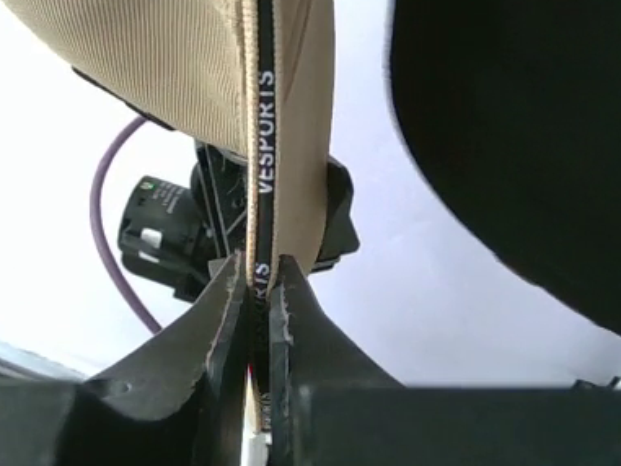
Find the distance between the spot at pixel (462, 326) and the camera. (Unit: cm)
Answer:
90.1 cm.
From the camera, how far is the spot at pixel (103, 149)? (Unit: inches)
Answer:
33.4 in.
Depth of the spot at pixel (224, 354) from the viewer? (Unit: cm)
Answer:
It's 8.8 cm away.
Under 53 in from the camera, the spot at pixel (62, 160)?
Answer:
yes
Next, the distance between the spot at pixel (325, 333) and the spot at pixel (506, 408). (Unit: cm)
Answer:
Best guess: 6.2 cm.
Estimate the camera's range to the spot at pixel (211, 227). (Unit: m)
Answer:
0.407 m.
